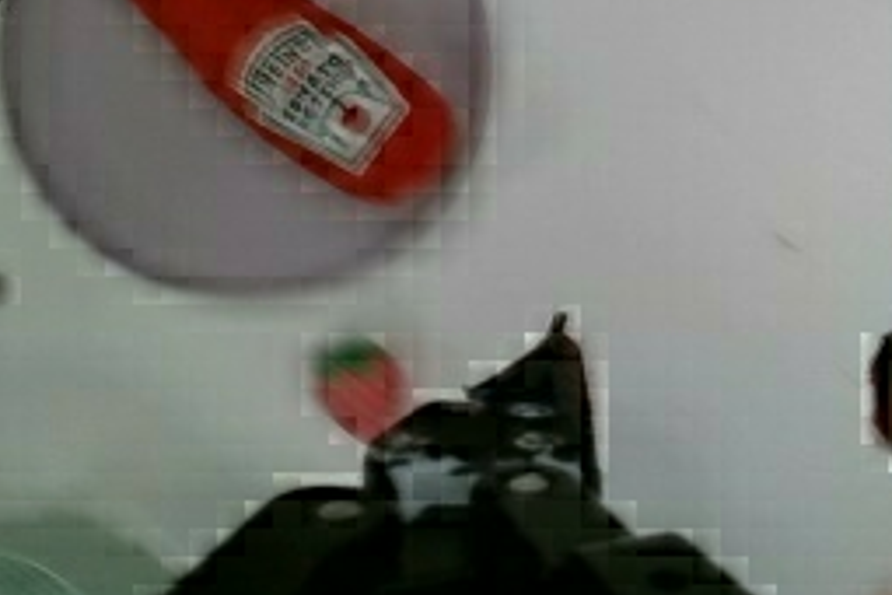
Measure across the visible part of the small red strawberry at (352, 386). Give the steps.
True span: about 4.4 cm
Edge pixels: (328, 411), (388, 352)
Apparent span = sqrt((388 - 328)^2 + (411 - 352)^2) = 84 px
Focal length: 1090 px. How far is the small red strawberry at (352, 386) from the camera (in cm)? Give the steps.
Depth = focal length * true span / apparent span = 1090 * 4.4 / 84 = 57.1 cm
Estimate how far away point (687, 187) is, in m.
0.59
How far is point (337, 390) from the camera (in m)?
0.58
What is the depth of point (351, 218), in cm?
58.0
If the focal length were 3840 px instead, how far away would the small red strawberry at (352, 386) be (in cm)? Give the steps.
Depth = focal length * true span / apparent span = 3840 * 4.4 / 84 = 201.1 cm
